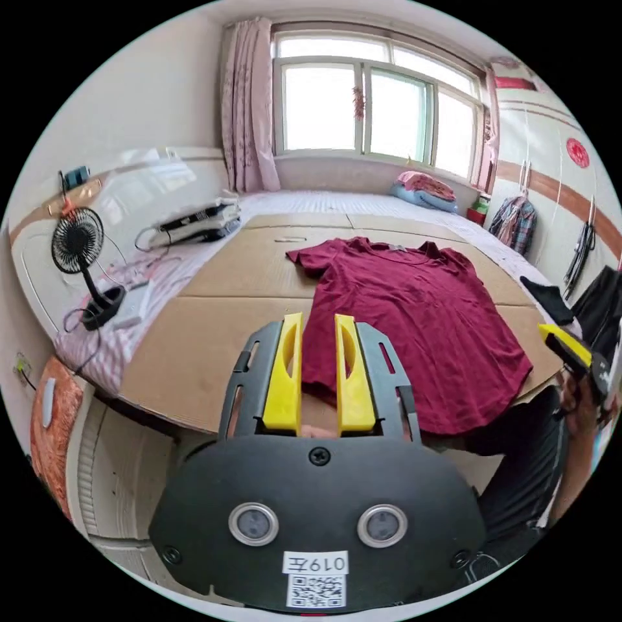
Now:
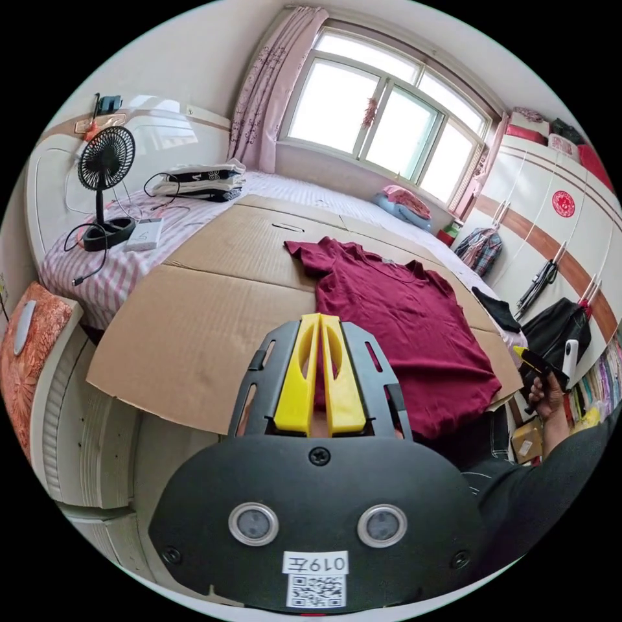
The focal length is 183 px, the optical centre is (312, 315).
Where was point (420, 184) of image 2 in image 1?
[435, 164]
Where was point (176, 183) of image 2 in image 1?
[166, 233]
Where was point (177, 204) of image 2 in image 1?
[171, 255]
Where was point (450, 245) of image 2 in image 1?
[482, 223]
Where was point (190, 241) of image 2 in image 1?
[171, 310]
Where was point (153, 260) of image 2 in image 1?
[137, 341]
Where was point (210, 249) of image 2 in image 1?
[187, 319]
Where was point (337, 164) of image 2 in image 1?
[343, 163]
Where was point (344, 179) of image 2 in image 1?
[354, 177]
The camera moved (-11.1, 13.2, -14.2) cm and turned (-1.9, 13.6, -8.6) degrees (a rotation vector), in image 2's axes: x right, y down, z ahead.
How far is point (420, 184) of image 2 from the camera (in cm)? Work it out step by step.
Same point in image 1: (435, 164)
Lens distortion: too large to triangulate
Depth ≈ 251.0 cm
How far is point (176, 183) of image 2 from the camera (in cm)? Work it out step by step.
Same point in image 1: (166, 233)
Lens distortion: too large to triangulate
Depth ≈ 68.7 cm
